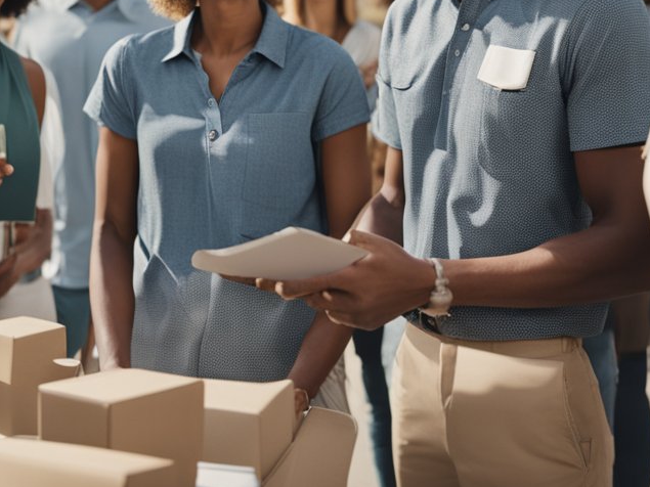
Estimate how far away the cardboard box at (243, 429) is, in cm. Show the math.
Endpoints: (262, 383), (262, 480)
Real size ~ 16.5 cm
Size in the image = 480 - 383 = 97 px
Focal length ~ 1180 px
Distance from the camera = focal length * real size / size in the image = 1180 * 16.5 / 97 = 200.7 cm
